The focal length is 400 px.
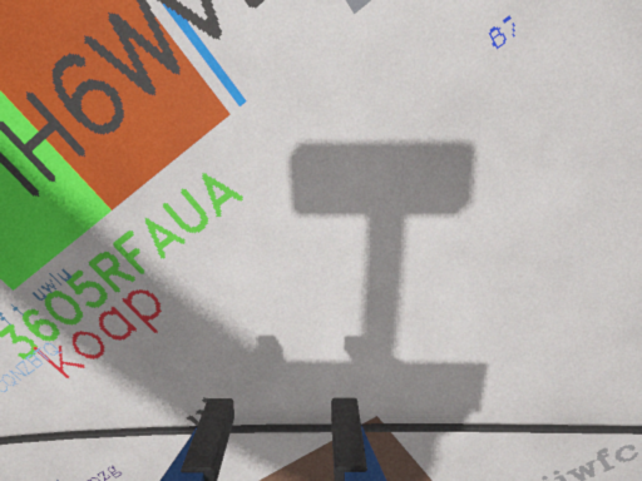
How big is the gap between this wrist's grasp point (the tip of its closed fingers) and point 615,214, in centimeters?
14.1

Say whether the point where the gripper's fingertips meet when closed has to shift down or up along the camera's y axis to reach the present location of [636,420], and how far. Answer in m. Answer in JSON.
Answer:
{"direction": "down", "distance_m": 0.034}

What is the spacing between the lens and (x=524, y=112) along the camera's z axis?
140mm

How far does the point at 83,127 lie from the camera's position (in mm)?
144

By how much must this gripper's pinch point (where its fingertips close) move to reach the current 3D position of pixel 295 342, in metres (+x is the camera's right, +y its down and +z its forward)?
(0.000, -0.005, 0.054)

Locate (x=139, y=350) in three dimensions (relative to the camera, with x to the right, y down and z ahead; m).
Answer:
(-0.080, 0.049, 0.176)

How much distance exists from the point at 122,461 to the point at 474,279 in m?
0.191

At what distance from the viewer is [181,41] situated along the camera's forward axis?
0.134 m

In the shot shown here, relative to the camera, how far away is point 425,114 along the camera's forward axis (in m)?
0.141

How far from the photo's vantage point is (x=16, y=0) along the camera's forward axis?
130 millimetres

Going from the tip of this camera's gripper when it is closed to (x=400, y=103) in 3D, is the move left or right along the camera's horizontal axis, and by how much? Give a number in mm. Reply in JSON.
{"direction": "right", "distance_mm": 39}

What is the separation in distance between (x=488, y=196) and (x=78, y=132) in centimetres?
15.3

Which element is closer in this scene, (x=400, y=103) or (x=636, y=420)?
(x=400, y=103)

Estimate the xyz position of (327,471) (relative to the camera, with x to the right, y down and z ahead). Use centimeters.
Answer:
(0.3, 11.5, 19.8)

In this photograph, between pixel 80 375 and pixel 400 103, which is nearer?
pixel 400 103

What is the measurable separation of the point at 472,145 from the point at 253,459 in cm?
17.5

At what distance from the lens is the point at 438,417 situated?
0.186 m

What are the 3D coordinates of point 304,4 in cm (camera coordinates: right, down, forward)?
(-0.6, -7.7, 13.0)

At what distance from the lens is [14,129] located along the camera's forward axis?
144 mm

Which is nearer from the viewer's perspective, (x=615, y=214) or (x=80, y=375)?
(x=615, y=214)

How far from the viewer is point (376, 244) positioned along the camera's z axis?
15.7 cm

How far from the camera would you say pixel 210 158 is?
0.482ft

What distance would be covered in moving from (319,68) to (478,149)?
6.4 centimetres

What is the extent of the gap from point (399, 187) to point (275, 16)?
0.072 m

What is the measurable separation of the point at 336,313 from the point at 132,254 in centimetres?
8.7
